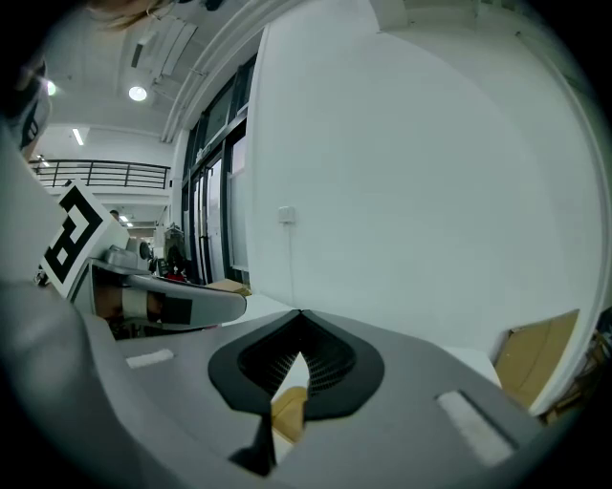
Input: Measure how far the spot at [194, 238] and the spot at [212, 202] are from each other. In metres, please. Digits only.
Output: 1.42
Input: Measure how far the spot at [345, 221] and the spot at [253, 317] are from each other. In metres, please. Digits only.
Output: 0.62
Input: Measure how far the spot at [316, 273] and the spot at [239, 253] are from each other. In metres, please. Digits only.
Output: 1.28
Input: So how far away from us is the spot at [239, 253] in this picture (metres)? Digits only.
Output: 1.65
